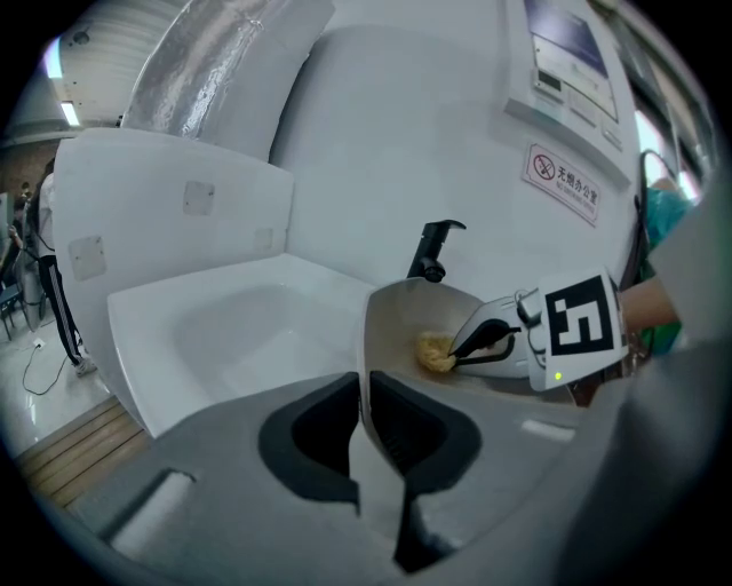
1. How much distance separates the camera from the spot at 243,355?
The depth is 24.7 cm.
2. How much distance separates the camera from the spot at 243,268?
The depth is 32.0 cm.
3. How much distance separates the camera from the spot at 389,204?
The depth is 37.6 cm.
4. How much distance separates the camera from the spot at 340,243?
The depth is 43.3 cm.
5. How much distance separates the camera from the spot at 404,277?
The depth is 40.6 cm.
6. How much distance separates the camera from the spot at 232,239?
The depth is 31.8 cm.
